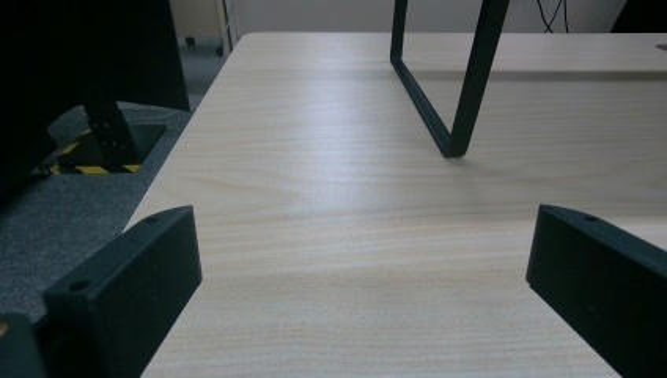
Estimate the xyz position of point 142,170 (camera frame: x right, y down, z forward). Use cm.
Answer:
(-70.2, -6.8, 125.0)

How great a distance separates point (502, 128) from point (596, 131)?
7.8cm

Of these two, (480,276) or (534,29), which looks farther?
(534,29)

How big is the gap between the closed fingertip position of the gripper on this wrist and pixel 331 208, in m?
0.088

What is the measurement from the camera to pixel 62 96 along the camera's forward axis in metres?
1.180

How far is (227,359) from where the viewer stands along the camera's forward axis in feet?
0.428

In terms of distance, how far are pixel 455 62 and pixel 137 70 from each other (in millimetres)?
1184

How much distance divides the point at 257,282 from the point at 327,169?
9.8cm

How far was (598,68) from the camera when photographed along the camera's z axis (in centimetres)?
40.5

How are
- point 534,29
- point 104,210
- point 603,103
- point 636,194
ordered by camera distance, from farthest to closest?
point 534,29 > point 104,210 > point 603,103 > point 636,194

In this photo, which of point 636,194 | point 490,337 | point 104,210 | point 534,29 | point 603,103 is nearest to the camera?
point 490,337

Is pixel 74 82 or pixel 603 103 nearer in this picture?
pixel 603 103

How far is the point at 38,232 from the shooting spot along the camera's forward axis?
1.001 metres

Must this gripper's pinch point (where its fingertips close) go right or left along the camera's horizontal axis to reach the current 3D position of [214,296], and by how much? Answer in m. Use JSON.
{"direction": "left", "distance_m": 0.063}

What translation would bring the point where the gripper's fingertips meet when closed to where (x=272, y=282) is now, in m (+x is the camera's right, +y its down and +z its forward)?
(-0.038, 0.036, 0.046)

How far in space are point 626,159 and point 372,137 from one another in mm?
186

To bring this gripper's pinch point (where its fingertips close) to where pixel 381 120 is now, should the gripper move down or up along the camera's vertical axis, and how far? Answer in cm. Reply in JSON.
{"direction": "up", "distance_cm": 6.6}

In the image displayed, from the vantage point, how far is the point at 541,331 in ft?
0.465

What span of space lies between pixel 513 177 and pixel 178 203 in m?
0.215

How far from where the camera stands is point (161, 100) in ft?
4.187

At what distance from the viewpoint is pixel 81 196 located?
1134 mm

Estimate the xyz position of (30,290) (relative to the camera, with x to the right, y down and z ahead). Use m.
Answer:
(-0.754, 0.252, 0.844)

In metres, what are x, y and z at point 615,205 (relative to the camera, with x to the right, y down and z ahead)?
(0.172, 0.010, 0.207)

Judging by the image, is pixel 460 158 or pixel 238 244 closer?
pixel 238 244

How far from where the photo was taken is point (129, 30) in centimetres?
111.6

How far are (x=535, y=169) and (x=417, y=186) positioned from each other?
89 mm

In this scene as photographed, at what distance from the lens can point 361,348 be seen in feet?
0.443
